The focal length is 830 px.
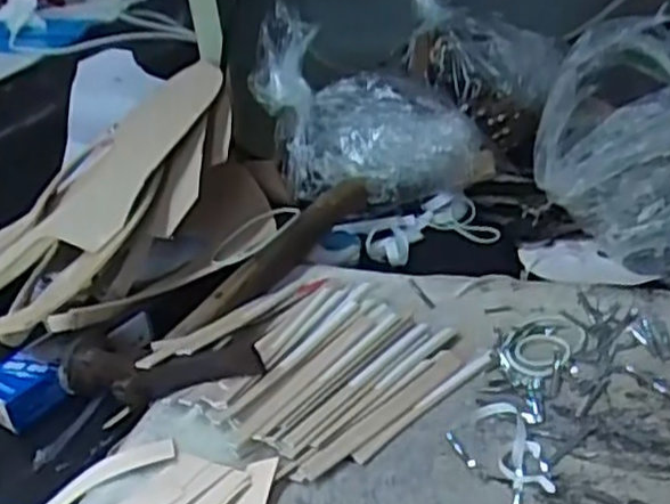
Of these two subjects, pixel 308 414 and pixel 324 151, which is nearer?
pixel 308 414

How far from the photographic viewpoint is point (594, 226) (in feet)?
1.882

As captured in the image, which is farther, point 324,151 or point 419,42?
point 419,42

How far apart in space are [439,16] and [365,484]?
451mm

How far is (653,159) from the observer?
51.8cm

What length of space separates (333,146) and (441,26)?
16.5 cm

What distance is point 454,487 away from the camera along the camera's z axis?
1.221 ft

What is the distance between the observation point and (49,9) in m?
1.133

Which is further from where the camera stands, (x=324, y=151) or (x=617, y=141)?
(x=324, y=151)

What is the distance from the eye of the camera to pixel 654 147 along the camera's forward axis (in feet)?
1.694

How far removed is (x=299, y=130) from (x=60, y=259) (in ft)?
0.656

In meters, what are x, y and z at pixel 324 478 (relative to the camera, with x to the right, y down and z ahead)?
(-0.005, 0.105, 0.386)

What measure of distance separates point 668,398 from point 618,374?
0.030 meters

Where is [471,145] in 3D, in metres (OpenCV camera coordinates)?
(0.100, -0.078, 0.607)

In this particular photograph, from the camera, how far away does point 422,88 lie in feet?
2.138

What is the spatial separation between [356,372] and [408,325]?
47 mm

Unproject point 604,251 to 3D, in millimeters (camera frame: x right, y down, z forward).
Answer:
(185, 0, 567)

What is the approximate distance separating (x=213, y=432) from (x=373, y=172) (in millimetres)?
254

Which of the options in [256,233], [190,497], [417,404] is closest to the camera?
[190,497]

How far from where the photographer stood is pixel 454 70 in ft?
2.241

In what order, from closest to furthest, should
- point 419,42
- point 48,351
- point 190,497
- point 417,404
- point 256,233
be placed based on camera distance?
point 190,497, point 417,404, point 48,351, point 256,233, point 419,42

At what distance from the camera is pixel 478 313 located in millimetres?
484

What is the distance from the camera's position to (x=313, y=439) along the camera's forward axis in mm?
400
